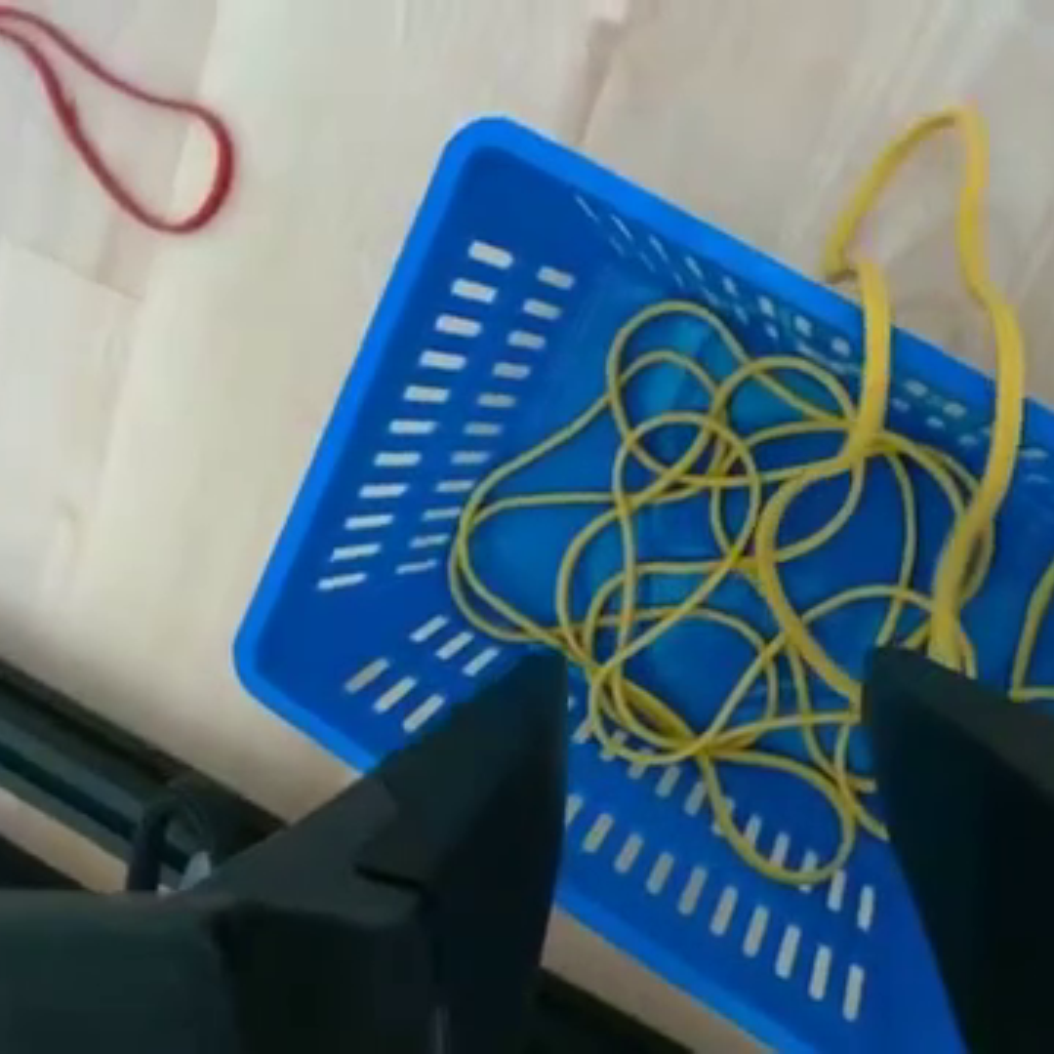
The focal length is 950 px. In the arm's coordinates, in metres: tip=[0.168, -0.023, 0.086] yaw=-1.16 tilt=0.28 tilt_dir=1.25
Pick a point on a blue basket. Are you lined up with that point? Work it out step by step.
Blue basket: at (560, 382)
Where the gripper would land: (764, 560)
Gap right in the picture ≈ -0.045 m
Gap up in the picture ≈ 0.036 m
Picture right, in the arm's axes = (cos(yaw), sin(yaw)) = (cos(-1.16), sin(-1.16)) = (0.399, -0.917)
Picture up, in the arm's axes = (-sin(yaw), cos(yaw)) = (0.917, 0.399)
Move = gap right × picture right + gap up × picture up = -0.045 × (0.399, -0.917) + 0.036 × (0.917, 0.399) = (0.015, 0.056) m
Target = tip + move = (0.168, -0.023) + (0.015, 0.056) = (0.183, 0.033) m
Distance to move = √(0.015² + 0.056²) = 0.058 m
Lined up (within 0.02 m)? 0.058 ≥ 0.02, so no
